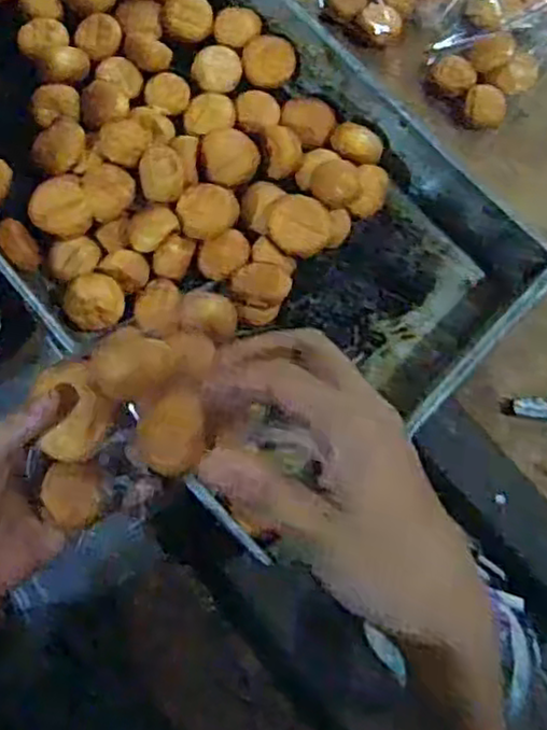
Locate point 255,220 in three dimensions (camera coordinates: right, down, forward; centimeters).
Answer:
(-1.7, -13.6, 67.0)

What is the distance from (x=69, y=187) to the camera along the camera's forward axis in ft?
2.01

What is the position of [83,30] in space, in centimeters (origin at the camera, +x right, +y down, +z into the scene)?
(-18.8, -33.3, 66.0)

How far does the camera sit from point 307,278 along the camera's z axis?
27.38 inches

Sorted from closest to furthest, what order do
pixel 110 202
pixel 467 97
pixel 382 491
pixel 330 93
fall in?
pixel 382 491
pixel 110 202
pixel 330 93
pixel 467 97

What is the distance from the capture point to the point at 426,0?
800mm

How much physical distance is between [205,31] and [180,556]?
0.49 meters

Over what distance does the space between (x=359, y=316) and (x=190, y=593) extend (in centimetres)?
28.1

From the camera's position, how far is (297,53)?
0.71 metres

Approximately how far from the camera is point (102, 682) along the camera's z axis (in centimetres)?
67.0

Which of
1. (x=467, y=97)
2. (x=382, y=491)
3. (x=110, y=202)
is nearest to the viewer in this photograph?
(x=382, y=491)

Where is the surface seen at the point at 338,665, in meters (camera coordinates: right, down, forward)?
(0.044, 0.228, 0.682)

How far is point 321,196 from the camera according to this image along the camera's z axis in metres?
0.67

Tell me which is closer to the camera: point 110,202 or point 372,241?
point 110,202

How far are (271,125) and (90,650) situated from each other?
1.575 feet

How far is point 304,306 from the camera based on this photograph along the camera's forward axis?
2.262ft

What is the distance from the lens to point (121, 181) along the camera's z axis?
63.0cm

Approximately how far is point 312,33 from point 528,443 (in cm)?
43.8

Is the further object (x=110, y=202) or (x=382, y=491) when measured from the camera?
(x=110, y=202)

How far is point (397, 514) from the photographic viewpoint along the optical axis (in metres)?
0.36

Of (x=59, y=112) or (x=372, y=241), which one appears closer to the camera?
(x=59, y=112)

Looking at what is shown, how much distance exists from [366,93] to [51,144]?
304mm

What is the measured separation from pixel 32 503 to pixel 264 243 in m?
0.33
